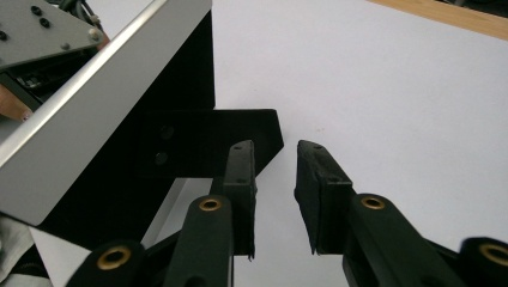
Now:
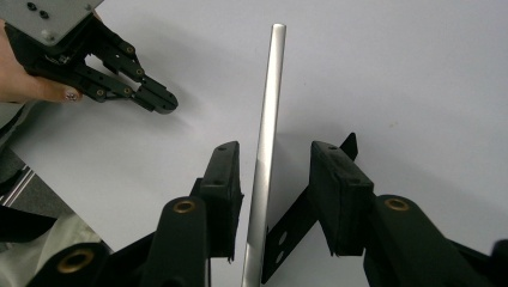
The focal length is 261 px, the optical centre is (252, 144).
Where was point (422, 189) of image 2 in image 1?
hidden
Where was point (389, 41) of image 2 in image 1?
[331, 74]
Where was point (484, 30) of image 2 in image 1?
[402, 80]
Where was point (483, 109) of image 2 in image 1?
[395, 132]
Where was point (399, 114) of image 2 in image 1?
[326, 124]
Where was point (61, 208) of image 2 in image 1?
out of view
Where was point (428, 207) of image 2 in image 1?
hidden
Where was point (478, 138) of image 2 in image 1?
[388, 152]
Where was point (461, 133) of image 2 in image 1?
[375, 146]
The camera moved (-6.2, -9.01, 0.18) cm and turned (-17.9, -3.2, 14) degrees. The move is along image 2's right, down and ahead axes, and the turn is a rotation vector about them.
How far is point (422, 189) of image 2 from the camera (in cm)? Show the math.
Match in image 1: hidden, so can't triangulate
Depth ≈ 21.6 cm
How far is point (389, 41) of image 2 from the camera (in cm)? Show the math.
Match in image 1: (331, 74)
Lens distortion: small
Corrected for the turn = (331, 74) rotated by (17.9, 3.2, -14) degrees = (328, -50)
Disparity in y = -50 − 41 = -91 px
Pixels from centre = -50 − 144 = -194 px
Depth = (focal length × move down − pixels from centre × move ahead) / disparity = (261 × (-9.01) − (-194) × 0.18) / (-91) = (-2351.61 − (-34.92)) / (-91) = -2316.69 / (-91) = 25.5 cm
